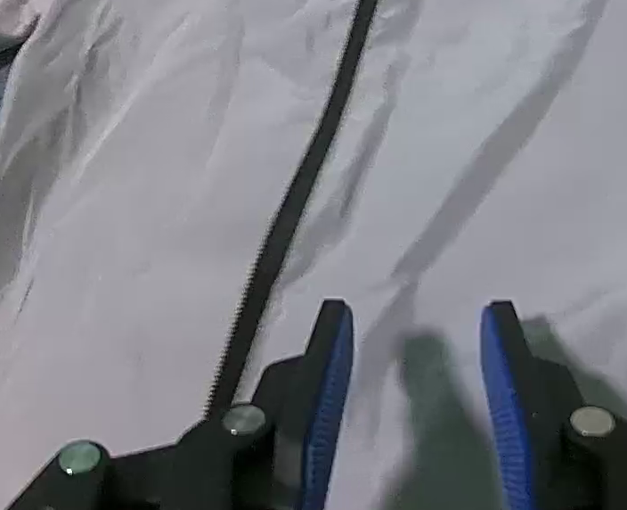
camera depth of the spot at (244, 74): 8.4 inches
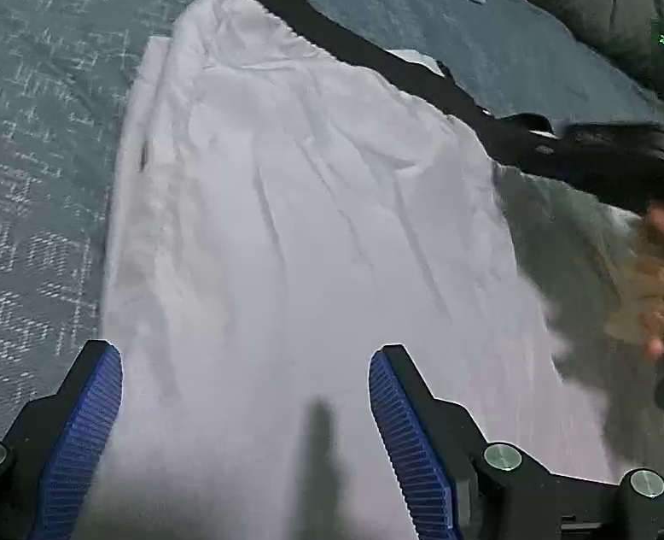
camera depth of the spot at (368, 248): 9.3 inches
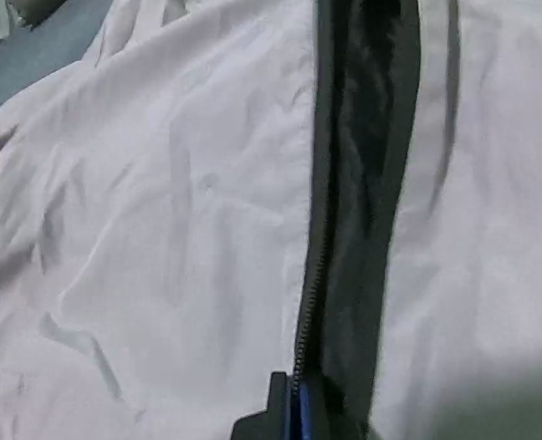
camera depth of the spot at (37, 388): 5.5 inches
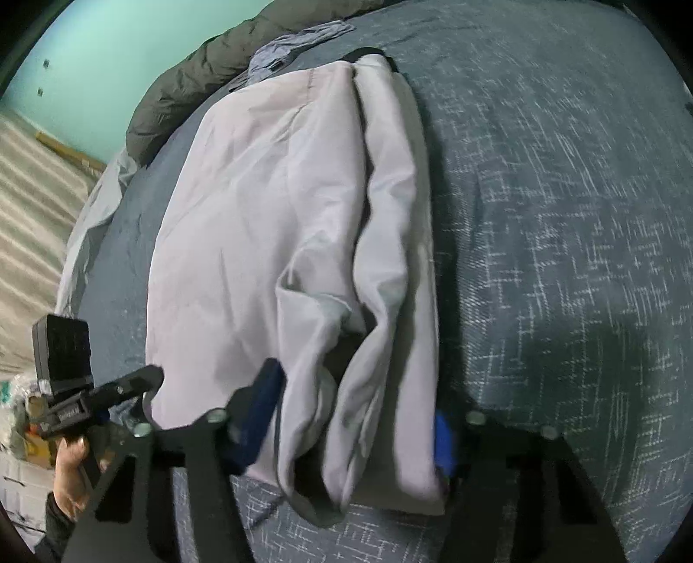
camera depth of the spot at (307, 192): 5.2 inches
